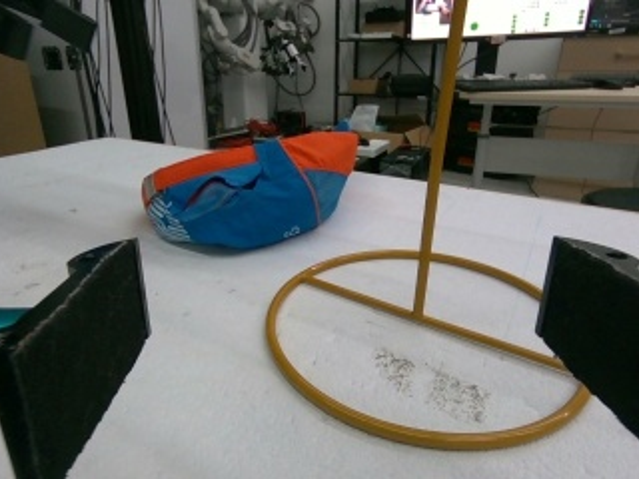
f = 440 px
**Question:** depth from camera for the spot at [400, 20]
Report lengths in meters. No need to be exact. Number only.
**Answer:** 2.9

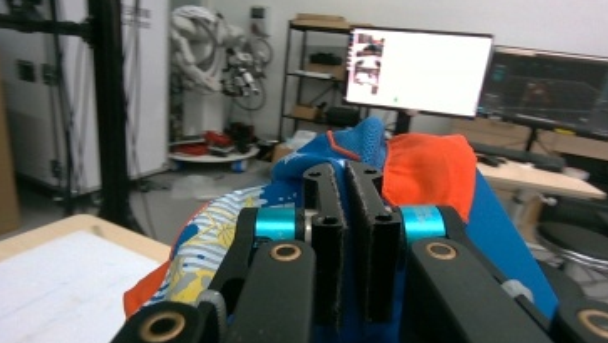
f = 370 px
**Question:** depth from camera for the spot at [545, 171]
Report lengths in meters. No need to be exact. Number only.
**Answer:** 1.5

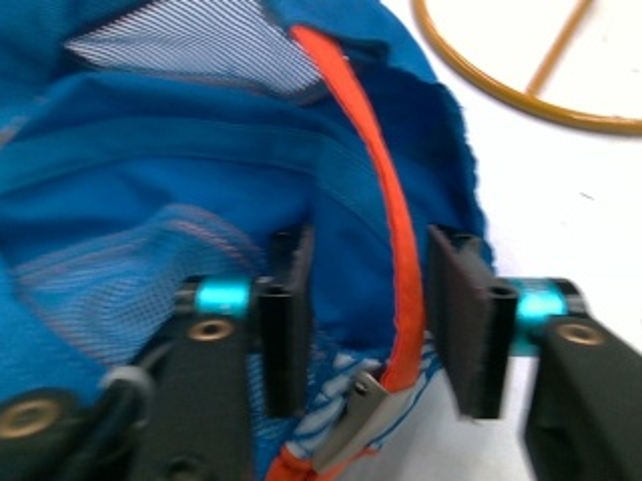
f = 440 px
**Question:** depth from camera for the spot at [27, 367]
Report lengths in meters. No need to be exact. Number only.
**Answer:** 0.1

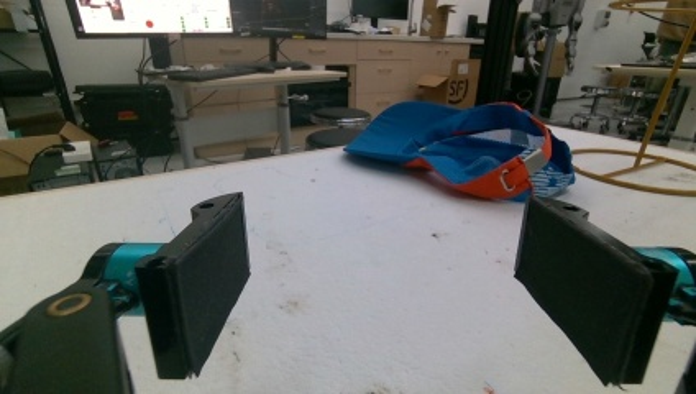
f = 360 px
**Question:** depth from camera for the spot at [73, 171]
Report lengths in meters. No need to be exact. Number only.
**Answer:** 1.2

